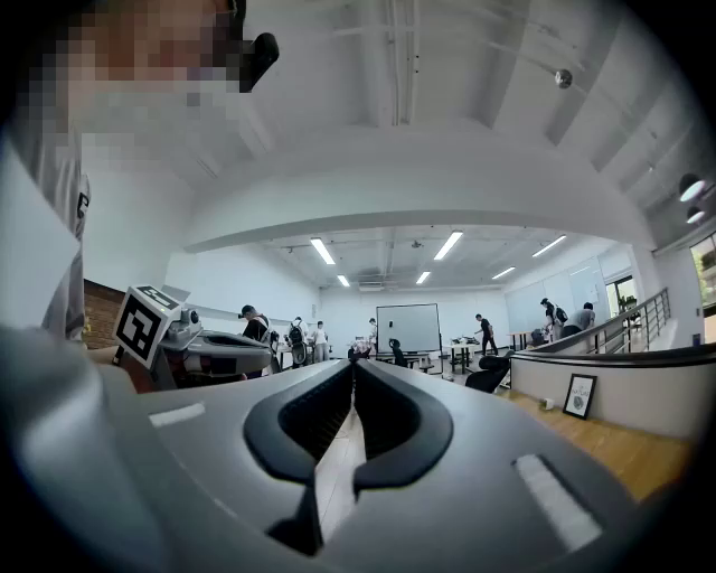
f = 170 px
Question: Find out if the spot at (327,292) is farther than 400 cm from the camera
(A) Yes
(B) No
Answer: A

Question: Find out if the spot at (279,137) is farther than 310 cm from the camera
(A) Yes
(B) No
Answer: B

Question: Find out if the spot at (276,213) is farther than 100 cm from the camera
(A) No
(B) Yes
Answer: B

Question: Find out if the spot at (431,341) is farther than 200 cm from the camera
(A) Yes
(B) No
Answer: A

